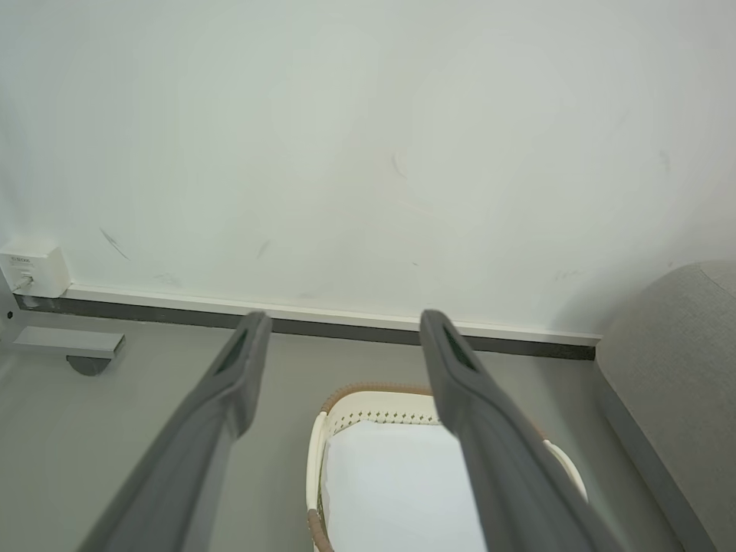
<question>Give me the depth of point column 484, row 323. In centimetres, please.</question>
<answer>81.1 centimeters</answer>
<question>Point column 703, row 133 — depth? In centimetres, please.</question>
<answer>61.5 centimeters</answer>
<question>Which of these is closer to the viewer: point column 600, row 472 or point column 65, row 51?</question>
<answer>point column 65, row 51</answer>
